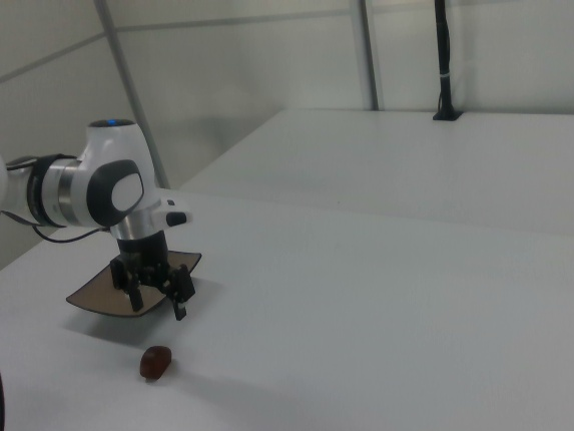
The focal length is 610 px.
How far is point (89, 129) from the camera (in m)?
0.89
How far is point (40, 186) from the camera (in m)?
0.84
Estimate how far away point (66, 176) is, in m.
0.83
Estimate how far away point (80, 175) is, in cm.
83.0
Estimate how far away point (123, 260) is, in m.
1.00
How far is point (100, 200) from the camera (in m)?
0.83
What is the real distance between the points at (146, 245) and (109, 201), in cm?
15.0
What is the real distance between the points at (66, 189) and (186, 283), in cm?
26.4
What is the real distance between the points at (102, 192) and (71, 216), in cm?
5.9
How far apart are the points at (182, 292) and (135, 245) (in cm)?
11.0
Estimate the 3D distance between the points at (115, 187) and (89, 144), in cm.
8.5
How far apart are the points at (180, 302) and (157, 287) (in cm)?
4.6
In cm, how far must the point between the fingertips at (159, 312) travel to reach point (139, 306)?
4.4
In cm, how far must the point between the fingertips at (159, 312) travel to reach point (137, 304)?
4.5
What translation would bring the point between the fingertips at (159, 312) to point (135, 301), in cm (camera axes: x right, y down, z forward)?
-4.4, -1.9, 0.3
